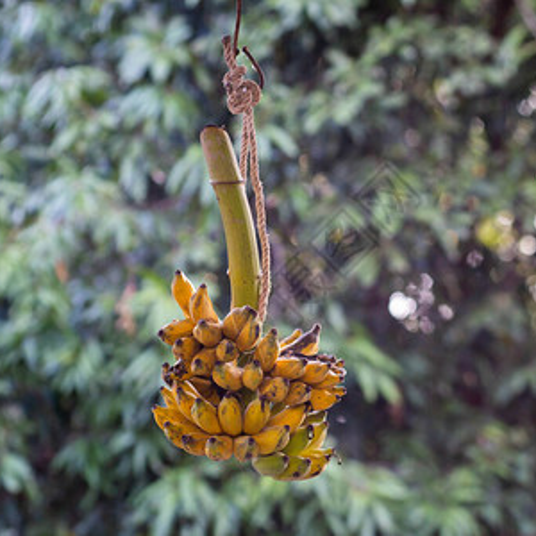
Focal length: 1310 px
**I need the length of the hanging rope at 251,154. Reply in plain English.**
I'd say 48 centimetres.

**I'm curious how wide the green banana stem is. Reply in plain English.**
5 centimetres wide.

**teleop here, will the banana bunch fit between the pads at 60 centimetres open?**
Yes.

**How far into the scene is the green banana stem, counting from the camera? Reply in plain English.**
Roughly 207 centimetres.

